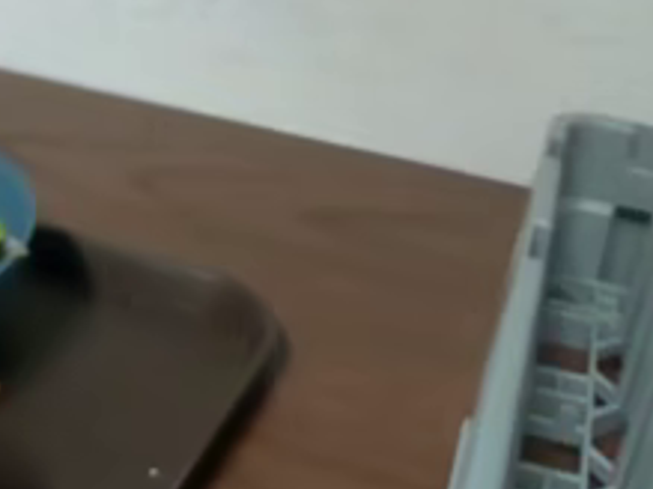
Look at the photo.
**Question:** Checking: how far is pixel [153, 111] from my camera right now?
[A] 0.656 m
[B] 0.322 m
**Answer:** [A]

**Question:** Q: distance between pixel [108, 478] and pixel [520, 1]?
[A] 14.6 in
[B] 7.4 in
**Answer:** [A]

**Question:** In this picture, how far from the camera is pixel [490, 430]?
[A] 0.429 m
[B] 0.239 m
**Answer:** [B]

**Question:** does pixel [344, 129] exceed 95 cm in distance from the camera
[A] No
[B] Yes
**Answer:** [A]

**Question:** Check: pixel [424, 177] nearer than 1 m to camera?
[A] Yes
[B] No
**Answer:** [A]

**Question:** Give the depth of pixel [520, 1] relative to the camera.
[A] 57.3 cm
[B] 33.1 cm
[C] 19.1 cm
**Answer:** [A]

